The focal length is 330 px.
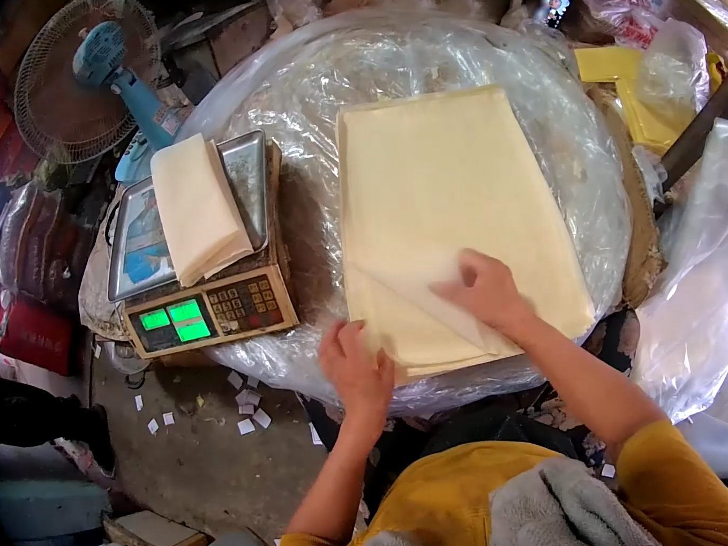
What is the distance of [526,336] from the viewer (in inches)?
12.56

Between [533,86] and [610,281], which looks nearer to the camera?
[610,281]

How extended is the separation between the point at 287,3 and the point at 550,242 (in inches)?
37.51

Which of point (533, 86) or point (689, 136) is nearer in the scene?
point (689, 136)

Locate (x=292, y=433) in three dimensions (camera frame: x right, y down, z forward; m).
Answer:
(-0.231, 0.471, 0.889)

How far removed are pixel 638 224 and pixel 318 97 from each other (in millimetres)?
677

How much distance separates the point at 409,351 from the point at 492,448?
17.7cm

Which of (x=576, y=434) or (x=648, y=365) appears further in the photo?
(x=648, y=365)

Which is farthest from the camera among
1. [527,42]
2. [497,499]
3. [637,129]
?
[527,42]

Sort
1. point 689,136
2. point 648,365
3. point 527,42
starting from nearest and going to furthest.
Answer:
point 689,136 → point 648,365 → point 527,42

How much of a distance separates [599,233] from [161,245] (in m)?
0.711

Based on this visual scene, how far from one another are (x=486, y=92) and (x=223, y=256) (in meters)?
0.550

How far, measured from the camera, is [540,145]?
529 millimetres

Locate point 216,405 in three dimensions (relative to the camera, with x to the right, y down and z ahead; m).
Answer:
(-0.489, 0.411, 0.922)

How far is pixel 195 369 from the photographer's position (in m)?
0.949

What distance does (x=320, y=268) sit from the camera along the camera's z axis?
526mm

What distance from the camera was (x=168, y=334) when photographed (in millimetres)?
477

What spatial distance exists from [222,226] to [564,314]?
0.470m

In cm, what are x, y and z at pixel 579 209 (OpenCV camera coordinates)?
(36.6, -11.1, 47.3)

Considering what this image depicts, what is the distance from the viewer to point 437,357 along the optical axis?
17.05 inches

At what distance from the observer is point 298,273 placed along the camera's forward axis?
0.532 m

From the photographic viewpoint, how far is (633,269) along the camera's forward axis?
1.339 feet

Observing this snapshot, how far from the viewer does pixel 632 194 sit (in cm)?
39.7
